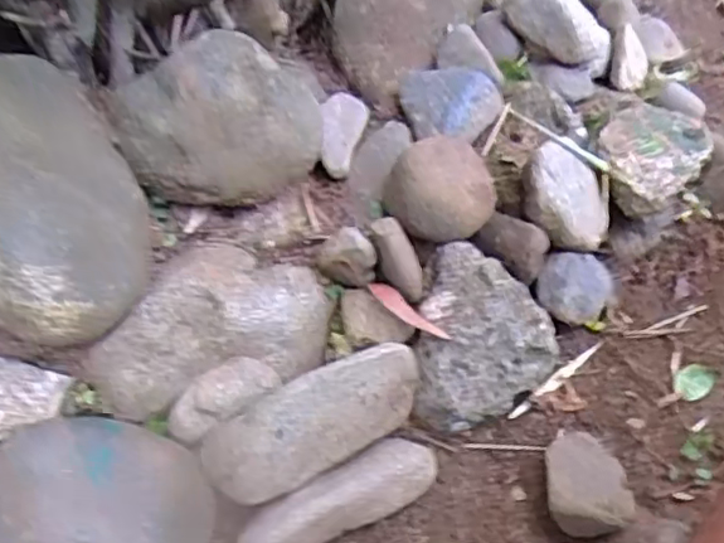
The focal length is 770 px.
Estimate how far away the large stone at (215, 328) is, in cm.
58.7
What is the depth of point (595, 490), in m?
0.538
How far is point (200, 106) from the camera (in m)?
0.554
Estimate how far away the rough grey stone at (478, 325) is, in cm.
59.1
